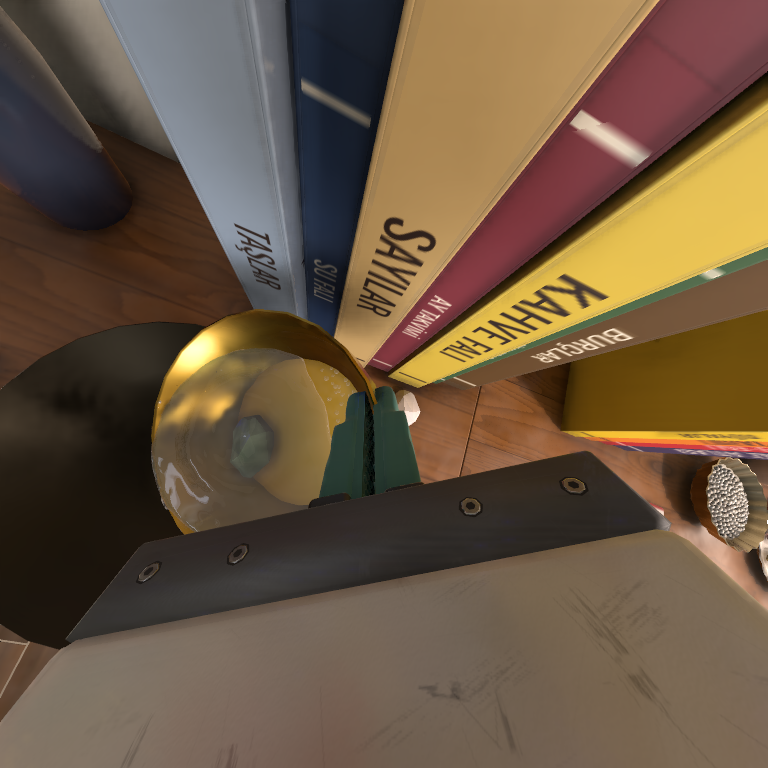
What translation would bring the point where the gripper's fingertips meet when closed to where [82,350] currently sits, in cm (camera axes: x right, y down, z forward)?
(-21.9, -3.7, 5.0)

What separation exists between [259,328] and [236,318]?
0.63 inches

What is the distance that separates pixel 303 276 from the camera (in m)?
0.18

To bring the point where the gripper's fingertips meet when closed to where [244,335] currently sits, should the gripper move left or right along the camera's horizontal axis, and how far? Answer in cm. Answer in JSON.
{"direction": "left", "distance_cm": 8.3}

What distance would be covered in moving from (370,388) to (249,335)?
96 millimetres

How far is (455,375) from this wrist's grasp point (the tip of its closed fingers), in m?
0.15

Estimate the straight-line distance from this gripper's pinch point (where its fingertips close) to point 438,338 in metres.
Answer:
0.07

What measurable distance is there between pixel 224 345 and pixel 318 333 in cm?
7.1

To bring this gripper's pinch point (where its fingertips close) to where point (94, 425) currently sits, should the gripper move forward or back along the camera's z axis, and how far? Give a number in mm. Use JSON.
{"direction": "forward", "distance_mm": 69}

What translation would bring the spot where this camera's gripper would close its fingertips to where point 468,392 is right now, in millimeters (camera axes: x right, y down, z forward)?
(112, -1, 189)

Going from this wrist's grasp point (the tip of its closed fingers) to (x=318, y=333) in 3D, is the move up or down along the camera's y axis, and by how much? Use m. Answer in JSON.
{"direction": "up", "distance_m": 0.040}

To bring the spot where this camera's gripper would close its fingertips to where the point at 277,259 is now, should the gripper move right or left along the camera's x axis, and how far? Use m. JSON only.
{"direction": "left", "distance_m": 0.051}

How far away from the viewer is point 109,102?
25.7cm

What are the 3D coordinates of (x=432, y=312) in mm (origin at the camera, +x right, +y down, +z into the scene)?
(30, -44, 166)

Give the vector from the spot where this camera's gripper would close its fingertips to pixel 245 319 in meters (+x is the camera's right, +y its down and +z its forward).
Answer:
(-0.074, -0.048, 0.003)

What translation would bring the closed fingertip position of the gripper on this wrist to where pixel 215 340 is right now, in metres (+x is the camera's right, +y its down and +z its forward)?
(-0.098, -0.038, 0.015)

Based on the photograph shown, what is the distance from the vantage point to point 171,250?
28.2 cm

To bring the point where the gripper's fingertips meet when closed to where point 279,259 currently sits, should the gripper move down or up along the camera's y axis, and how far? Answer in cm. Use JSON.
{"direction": "up", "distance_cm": 7.8}

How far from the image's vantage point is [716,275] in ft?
0.32

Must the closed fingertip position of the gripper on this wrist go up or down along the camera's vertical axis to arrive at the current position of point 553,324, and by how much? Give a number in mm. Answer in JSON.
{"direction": "up", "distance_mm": 41}
